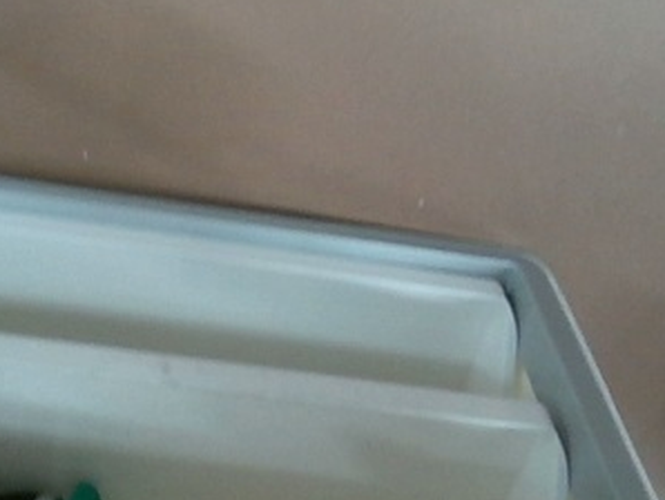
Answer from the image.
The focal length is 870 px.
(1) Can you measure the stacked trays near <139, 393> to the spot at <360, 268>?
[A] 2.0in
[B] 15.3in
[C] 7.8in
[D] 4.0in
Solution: D
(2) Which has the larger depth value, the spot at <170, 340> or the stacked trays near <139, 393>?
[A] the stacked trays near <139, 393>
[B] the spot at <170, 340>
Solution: B
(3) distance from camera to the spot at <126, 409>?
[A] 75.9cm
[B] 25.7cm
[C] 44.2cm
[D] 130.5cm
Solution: B
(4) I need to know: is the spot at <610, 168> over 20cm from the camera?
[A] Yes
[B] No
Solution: A
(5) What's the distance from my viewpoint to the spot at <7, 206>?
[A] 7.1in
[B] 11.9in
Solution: B
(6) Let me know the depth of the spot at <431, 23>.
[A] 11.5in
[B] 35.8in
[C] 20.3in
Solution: A
